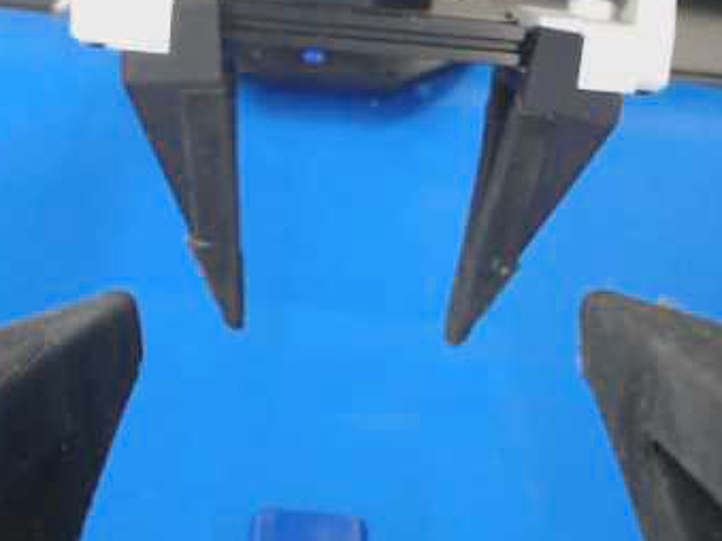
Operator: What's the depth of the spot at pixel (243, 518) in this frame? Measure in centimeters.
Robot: About 50.2 centimeters from the camera.
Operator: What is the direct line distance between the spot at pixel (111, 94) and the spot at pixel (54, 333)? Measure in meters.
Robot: Looks like 0.616 meters.
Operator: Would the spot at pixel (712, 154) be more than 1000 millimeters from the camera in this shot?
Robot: no
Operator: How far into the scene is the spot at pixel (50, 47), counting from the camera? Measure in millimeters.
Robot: The camera is 765 millimeters from the spot at pixel (50, 47).
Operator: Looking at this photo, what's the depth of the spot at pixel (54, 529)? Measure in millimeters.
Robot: The depth is 136 millimeters.
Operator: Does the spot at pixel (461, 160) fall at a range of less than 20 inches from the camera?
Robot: no
